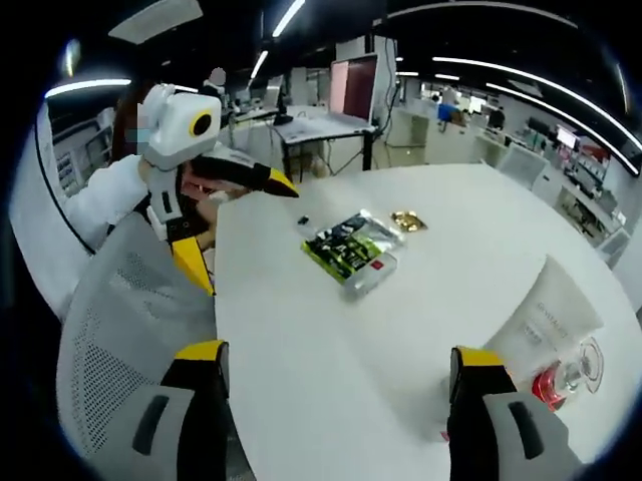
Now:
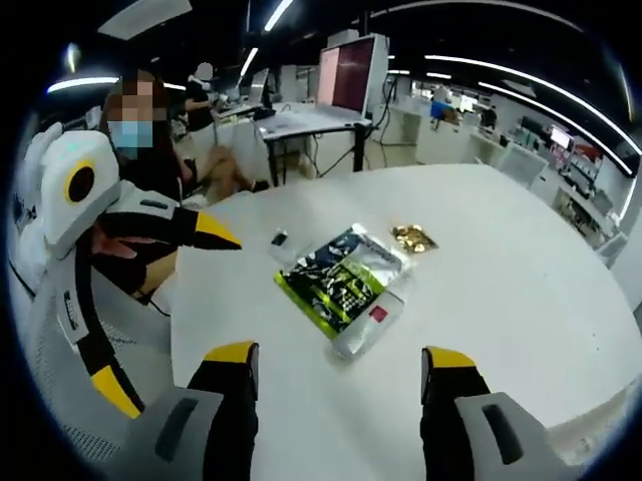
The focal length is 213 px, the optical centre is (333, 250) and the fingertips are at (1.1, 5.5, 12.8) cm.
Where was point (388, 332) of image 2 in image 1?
[385, 281]
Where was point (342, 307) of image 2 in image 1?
[351, 264]
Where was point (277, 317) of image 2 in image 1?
[302, 271]
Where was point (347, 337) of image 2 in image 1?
[354, 280]
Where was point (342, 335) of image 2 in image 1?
[350, 279]
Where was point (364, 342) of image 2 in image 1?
[366, 281]
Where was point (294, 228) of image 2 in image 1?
[313, 214]
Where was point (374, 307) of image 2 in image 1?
[374, 261]
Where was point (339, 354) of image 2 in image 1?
[348, 291]
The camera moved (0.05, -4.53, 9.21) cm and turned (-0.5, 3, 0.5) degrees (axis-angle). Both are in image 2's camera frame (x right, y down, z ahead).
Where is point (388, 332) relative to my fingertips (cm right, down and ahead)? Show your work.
In image 1: (385, 281)
Lens distortion: too large to triangulate
Depth ≈ 21.4 cm
Right of the camera ≈ 5.9 cm
Down from the camera ≈ 8.9 cm
From the fingertips = (right, down, depth) - fingertips = (5.9, 8.9, 21.4) - (1.1, 5.5, 12.8) = (4.8, 3.4, 8.6) cm
Would closing now pinch that exact spot? no
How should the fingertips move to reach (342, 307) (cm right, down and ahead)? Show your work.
In image 1: (351, 264)
Lens distortion: small
Without the rotation = (351, 264) rotated by (0.5, -3, -0.5) degrees = (340, 262)
Disparity in y = 262 - 307 = -45 px
Pixels from centre = 262 - 250 = 12 px
Depth = (focal length * move down - pixels from centre * move ahead) / disparity = (213 * (-4.53) - 12 * 9.21) / (-45) = (-964.89 - 110.52) / (-45) = -1075.41 / (-45) = 23.9 cm
Right of the camera ≈ 1.0 cm
Down from the camera ≈ 6.6 cm
From the fingertips = (right, down, depth) - fingertips = (1.0, 6.6, 23.9) - (1.1, 5.5, 12.8) = (-0.1, 1.1, 11.1) cm
Would closing now pinch that exact spot? no
